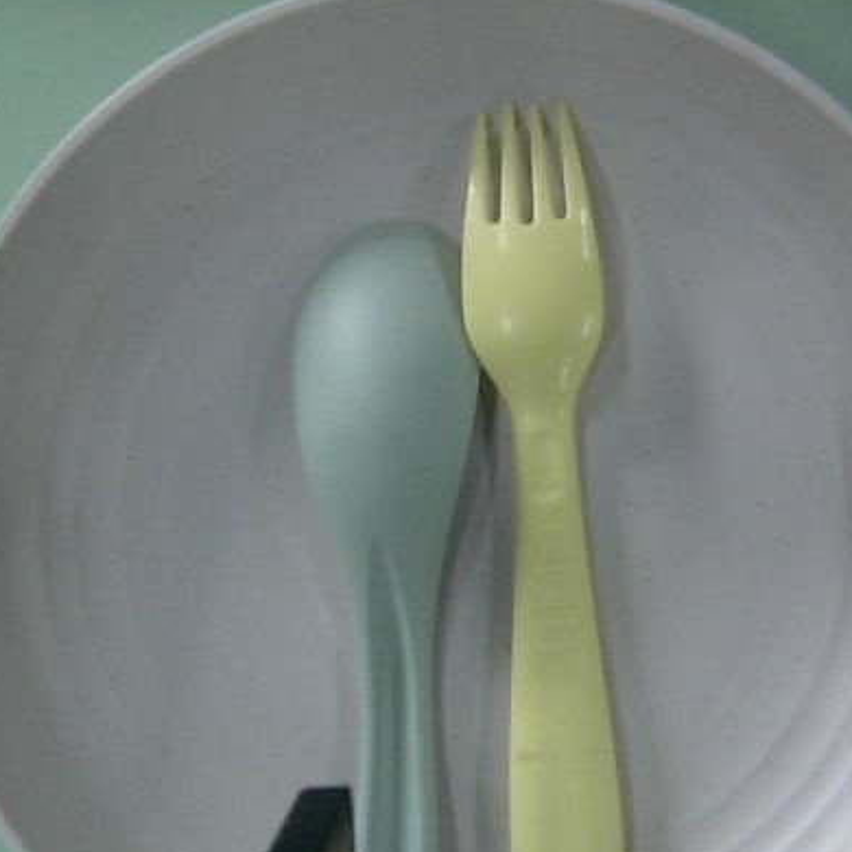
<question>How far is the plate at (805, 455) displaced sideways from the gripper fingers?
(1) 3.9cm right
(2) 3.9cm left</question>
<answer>1</answer>
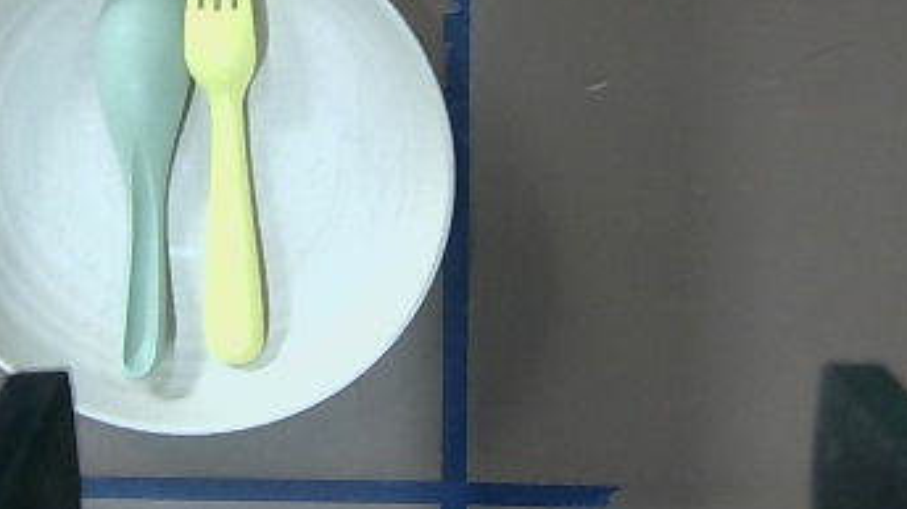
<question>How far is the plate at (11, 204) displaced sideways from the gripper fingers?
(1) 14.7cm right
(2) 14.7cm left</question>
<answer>2</answer>
